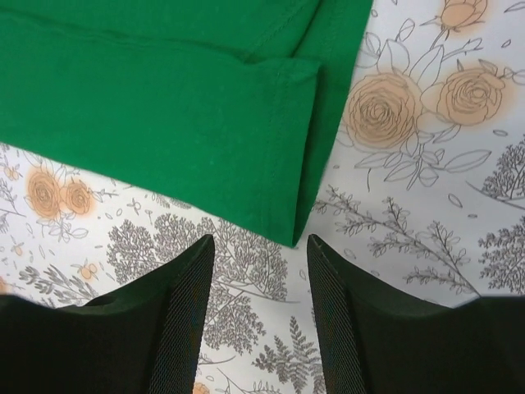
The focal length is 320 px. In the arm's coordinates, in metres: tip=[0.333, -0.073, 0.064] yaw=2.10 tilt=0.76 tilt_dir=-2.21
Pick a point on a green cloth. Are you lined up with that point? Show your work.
Green cloth: at (205, 103)
Spot straight below the gripper: (285, 221)
Gap right in the picture ≈ -0.054 m
Gap up in the picture ≈ 0.069 m
Picture right, in the arm's axes = (cos(yaw), sin(yaw)) = (cos(2.10), sin(2.10)) = (-0.505, 0.863)
Picture up, in the arm's axes = (-sin(yaw), cos(yaw)) = (-0.863, -0.505)
Move = gap right × picture right + gap up × picture up = -0.054 × (-0.505, 0.863) + 0.069 × (-0.863, -0.505) = (-0.032, -0.081) m
New position = tip + move = (0.333, -0.073) + (-0.032, -0.081) = (0.301, -0.154) m
Length of the move = √((-0.032)² + (-0.081)²) = 0.087 m
Lined up (within 0.02 m)? 0.087 ≥ 0.02, so no
